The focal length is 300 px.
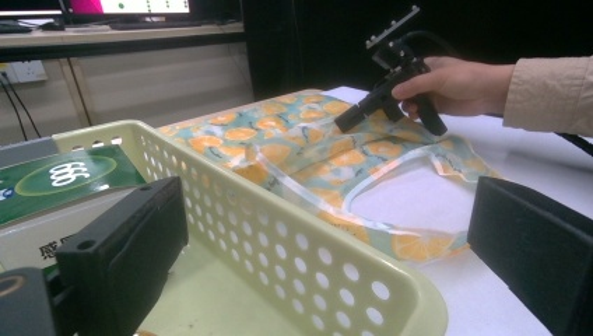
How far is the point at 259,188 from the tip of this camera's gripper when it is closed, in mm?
70

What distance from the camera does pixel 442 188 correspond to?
0.331 meters

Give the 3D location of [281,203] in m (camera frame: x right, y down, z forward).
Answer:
(-0.008, 0.019, 0.162)

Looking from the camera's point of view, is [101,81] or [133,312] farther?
[101,81]

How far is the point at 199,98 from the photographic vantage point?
1.715 m

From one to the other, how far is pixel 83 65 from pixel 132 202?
155.1cm

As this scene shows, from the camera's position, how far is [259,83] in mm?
1587

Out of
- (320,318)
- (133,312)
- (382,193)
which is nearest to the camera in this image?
(133,312)

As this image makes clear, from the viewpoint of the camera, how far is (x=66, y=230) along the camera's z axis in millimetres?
165

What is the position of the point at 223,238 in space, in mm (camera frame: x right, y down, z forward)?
(-52, 50, 216)

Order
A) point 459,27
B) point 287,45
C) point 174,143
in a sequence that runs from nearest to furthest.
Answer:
1. point 174,143
2. point 459,27
3. point 287,45

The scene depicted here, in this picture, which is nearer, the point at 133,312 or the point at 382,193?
the point at 133,312

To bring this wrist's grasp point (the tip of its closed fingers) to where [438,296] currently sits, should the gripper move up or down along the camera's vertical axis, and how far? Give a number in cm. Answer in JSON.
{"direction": "down", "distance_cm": 4.0}

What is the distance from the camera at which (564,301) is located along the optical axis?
6.4 centimetres

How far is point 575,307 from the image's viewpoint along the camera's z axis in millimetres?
63

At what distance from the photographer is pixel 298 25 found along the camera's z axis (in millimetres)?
1463

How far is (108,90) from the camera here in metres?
1.376

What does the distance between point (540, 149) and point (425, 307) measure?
1.456 feet

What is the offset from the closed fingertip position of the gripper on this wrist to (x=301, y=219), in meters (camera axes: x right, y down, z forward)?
(-0.007, 0.018, 0.038)

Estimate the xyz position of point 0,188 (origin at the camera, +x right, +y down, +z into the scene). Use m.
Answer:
(-0.178, 0.012, 0.182)

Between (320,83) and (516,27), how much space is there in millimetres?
821

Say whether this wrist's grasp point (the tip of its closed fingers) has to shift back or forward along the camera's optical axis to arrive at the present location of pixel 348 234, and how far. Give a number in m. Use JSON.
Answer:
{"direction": "forward", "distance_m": 0.028}

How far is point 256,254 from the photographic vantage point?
0.190m

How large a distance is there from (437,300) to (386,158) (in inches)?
11.42

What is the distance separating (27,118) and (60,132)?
0.125 m

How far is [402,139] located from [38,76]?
139.7 cm

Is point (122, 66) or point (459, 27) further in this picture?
point (122, 66)
